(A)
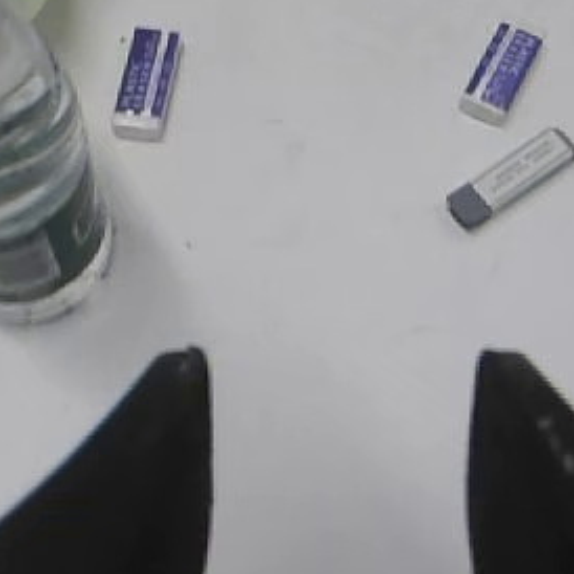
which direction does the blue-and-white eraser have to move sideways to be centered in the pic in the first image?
right

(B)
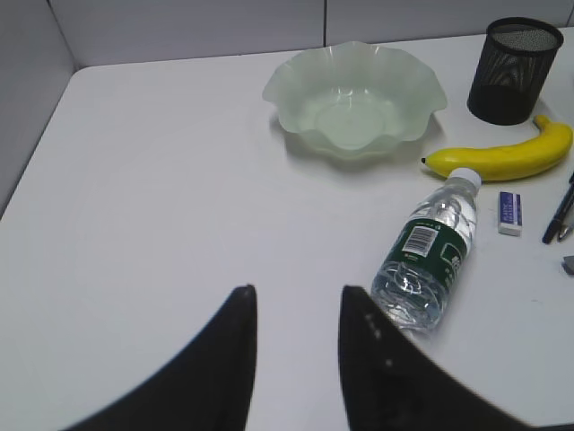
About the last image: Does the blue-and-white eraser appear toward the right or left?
right

